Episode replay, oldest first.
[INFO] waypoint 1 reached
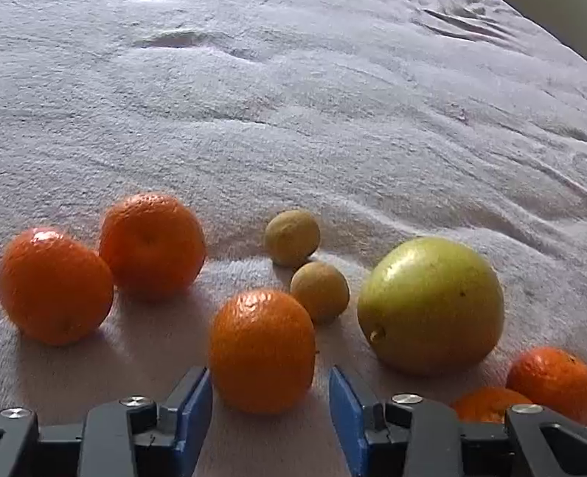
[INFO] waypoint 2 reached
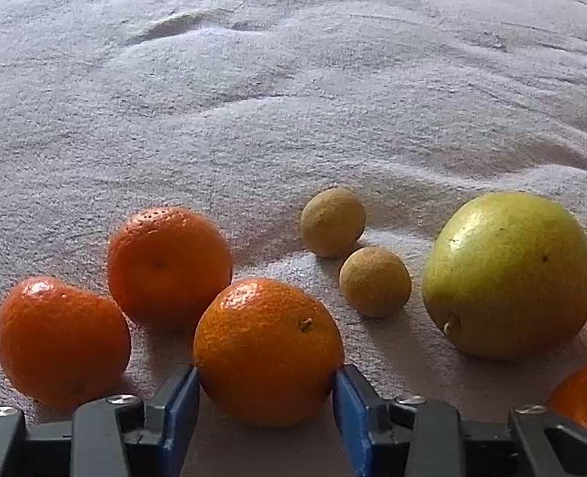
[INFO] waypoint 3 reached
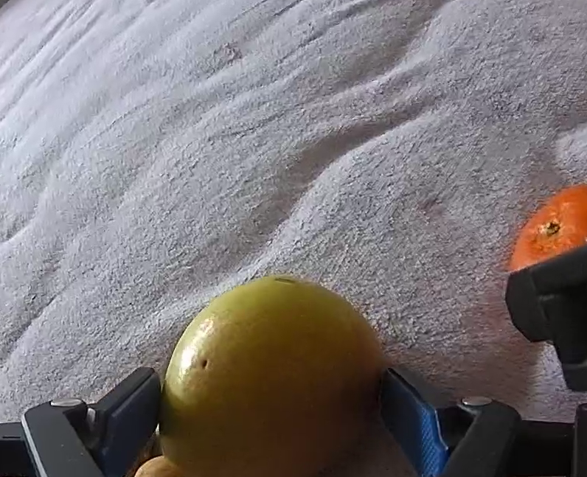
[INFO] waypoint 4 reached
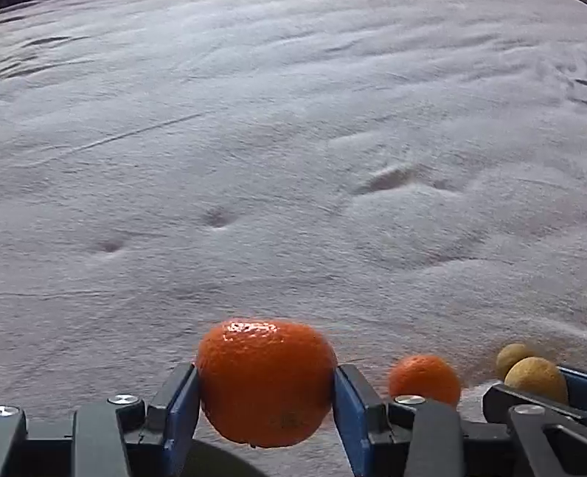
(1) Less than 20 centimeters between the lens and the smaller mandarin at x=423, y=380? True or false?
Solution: False.
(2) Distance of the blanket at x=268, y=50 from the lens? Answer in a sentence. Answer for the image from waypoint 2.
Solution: By my estimate, the blanket at x=268, y=50 is 35.3 centimeters from the camera.
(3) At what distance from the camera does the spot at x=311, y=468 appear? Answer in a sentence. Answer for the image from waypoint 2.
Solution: Measured from the camera, the spot at x=311, y=468 is 16.3 centimeters away.
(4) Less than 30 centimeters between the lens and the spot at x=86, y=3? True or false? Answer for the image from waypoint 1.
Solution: False.
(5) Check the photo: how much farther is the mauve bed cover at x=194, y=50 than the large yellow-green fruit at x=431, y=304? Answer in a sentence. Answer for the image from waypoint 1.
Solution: Behind the large yellow-green fruit at x=431, y=304, at a greater camera distance, sits the mauve bed cover at x=194, y=50, by 20.5 centimeters.
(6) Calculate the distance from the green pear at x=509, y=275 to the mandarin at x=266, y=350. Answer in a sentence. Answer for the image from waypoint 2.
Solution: Between the green pear at x=509, y=275 and the mandarin at x=266, y=350, the distance is 8.1 centimeters.
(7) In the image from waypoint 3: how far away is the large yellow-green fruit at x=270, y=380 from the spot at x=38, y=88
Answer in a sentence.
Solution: Taking depth into account, the spot at x=38, y=88 and the large yellow-green fruit at x=270, y=380 are 51.9 centimeters apart.
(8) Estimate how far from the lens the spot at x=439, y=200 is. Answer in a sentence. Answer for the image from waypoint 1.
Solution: The estimated depth of the spot at x=439, y=200 from the camera is 33.6 centimeters.
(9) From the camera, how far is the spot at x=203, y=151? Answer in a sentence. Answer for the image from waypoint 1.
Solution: The spot at x=203, y=151 has a depth from the camera of 31.4 centimeters.
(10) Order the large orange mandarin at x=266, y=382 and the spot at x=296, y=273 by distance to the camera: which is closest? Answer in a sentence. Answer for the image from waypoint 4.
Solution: Between the large orange mandarin at x=266, y=382 and the spot at x=296, y=273, the one that comes first in depth is the large orange mandarin at x=266, y=382.
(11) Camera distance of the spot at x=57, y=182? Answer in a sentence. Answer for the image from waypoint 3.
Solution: The spot at x=57, y=182 appears at a camera distance of 35.4 centimeters.
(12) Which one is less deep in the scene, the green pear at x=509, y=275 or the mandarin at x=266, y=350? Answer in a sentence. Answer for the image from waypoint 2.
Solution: The nearer to the camera, of the green pear at x=509, y=275 and the mandarin at x=266, y=350, is the mandarin.
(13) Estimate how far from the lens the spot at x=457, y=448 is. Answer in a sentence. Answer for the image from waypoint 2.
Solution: From where the picture was taken, the spot at x=457, y=448 is about 8.5 centimeters away.
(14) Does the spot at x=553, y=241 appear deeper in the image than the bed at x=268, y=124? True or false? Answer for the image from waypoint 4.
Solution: False.
